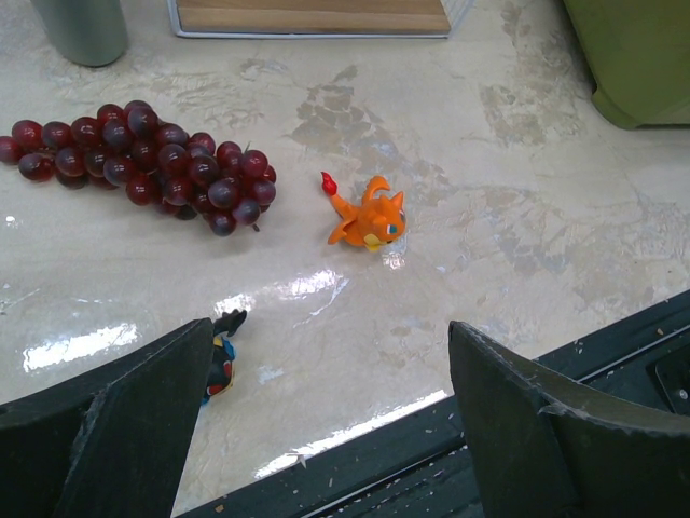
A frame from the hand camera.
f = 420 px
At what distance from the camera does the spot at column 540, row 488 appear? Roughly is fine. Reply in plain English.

8 cm, roughly.

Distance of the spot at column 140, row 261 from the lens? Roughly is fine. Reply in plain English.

Its depth is about 32 cm.

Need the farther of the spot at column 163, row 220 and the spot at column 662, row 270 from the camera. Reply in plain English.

The spot at column 662, row 270 is the more distant one.

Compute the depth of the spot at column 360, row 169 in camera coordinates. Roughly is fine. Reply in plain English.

That's 40 cm.

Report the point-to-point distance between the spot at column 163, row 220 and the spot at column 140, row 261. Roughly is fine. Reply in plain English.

Roughly 4 cm in a straight line.

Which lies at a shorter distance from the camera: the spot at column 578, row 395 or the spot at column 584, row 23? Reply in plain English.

the spot at column 578, row 395

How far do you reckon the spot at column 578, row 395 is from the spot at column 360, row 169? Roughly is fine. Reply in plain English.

Close to 34 cm.

